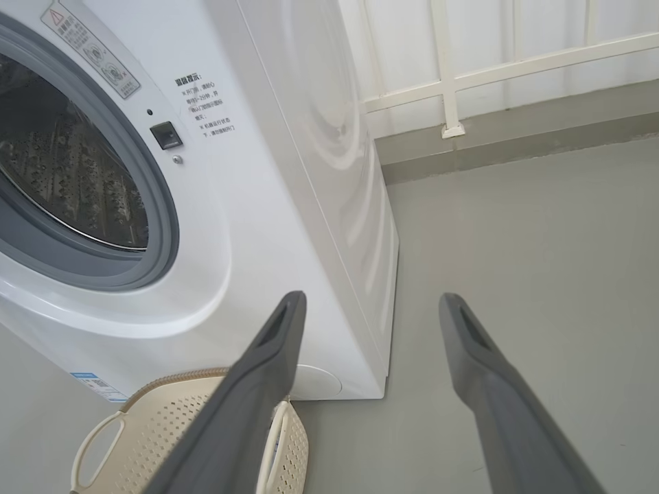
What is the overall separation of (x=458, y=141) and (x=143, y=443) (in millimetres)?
1005

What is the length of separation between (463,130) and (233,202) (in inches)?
35.76

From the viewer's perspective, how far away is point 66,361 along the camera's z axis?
24.07 inches

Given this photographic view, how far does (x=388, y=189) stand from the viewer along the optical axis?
105.2cm

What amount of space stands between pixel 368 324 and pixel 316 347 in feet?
0.264

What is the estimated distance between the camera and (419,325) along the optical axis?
0.604 meters

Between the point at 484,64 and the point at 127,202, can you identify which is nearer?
the point at 127,202

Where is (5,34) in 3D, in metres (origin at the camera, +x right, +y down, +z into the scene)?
(-0.263, -0.172, 0.281)

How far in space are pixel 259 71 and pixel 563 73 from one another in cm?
110.6

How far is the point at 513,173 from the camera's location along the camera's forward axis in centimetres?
88.8

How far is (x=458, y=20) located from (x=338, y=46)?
2.043 ft

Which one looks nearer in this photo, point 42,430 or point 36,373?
point 42,430

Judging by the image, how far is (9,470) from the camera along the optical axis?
681 mm

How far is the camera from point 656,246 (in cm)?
54.4

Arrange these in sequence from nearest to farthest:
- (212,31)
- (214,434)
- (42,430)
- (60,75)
(214,434) → (212,31) → (60,75) → (42,430)

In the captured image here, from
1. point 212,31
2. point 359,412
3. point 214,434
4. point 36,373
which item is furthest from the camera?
point 36,373

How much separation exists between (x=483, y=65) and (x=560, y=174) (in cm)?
39.7

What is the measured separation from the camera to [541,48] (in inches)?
34.76

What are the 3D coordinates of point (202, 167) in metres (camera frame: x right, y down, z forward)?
(-0.115, -0.072, 0.320)

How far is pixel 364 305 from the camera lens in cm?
46.3

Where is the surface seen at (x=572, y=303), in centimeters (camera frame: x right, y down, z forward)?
(40.3, 9.5, 52.4)

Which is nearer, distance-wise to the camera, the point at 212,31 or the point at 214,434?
the point at 214,434

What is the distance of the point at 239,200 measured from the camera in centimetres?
31.4
